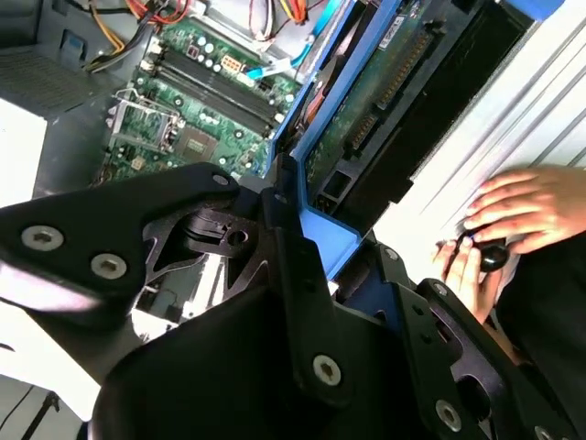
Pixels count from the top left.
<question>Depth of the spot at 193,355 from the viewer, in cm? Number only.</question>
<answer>6.4</answer>
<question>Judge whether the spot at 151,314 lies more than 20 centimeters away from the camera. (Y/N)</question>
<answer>Y</answer>
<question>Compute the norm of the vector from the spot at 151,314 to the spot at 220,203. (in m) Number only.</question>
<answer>0.287</answer>
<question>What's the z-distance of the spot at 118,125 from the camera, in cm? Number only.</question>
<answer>39.0</answer>
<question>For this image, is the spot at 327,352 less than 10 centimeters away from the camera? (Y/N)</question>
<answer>Y</answer>
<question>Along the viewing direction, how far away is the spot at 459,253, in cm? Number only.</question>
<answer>47.5</answer>
